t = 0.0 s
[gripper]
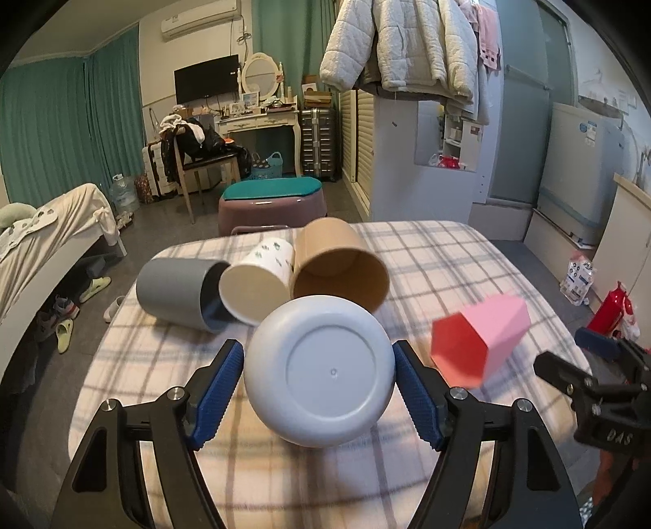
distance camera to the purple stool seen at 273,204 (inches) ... 26.1
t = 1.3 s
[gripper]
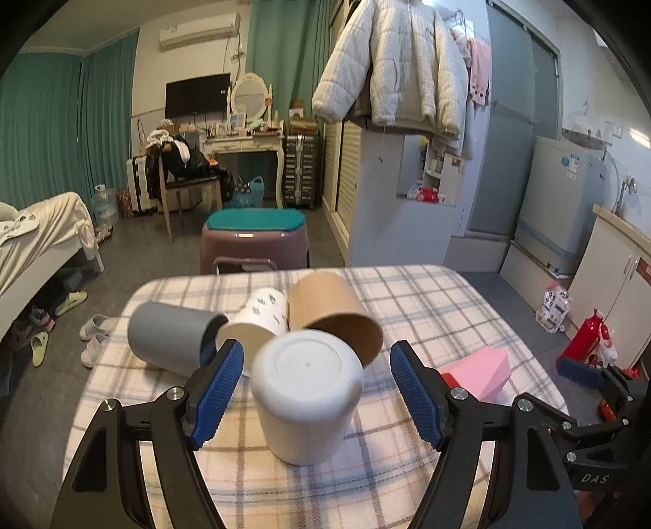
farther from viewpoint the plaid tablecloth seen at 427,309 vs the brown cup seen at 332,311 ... plaid tablecloth
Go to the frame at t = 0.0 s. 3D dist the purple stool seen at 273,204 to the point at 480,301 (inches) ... 22.3
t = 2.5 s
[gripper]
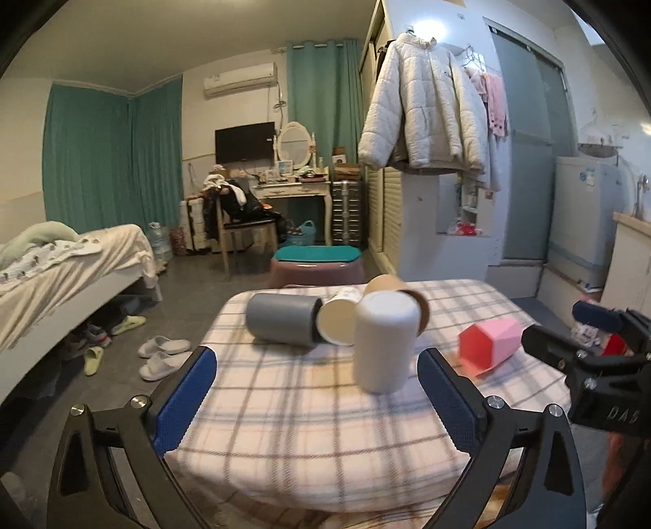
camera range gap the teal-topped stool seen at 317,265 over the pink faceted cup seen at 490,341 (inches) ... 23.2
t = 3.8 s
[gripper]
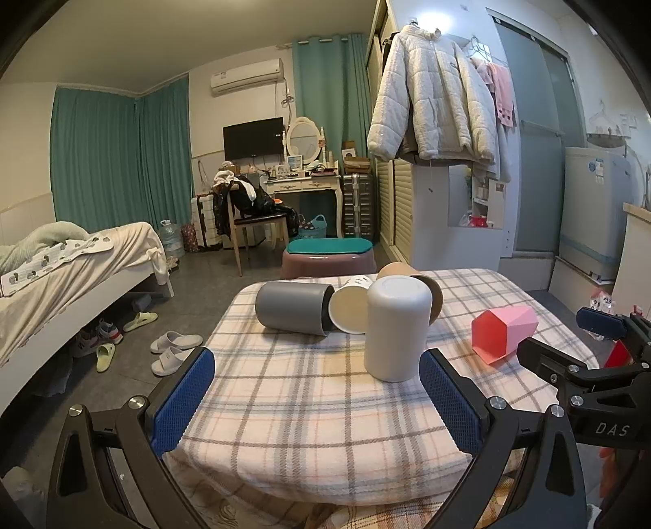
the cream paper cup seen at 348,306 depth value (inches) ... 13.2
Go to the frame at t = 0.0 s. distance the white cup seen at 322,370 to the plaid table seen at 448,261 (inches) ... 11.7
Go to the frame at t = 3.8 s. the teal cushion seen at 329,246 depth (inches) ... 35.4
